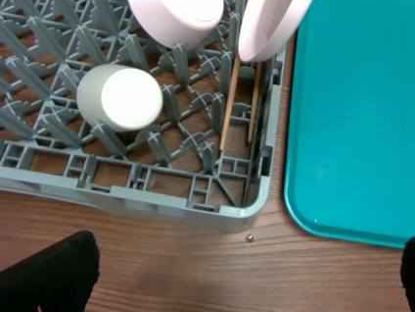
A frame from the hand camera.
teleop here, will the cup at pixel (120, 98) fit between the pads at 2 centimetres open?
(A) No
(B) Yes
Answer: A
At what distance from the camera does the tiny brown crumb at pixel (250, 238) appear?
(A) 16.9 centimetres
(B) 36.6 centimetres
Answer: B
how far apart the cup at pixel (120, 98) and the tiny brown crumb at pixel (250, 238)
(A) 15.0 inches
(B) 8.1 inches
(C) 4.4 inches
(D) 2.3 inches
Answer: B
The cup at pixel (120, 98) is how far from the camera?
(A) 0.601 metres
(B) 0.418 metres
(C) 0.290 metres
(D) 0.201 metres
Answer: C
